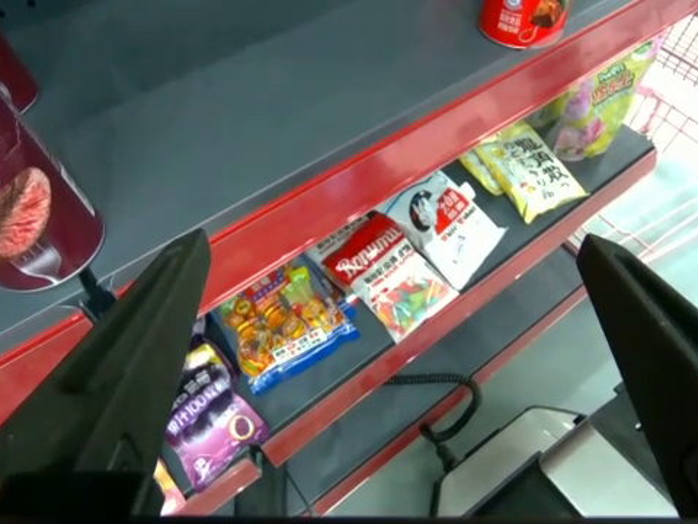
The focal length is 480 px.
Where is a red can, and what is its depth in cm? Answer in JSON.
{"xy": [522, 22], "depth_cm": 35.7}
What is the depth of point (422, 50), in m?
0.37
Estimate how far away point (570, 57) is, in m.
0.38
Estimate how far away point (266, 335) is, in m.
0.66
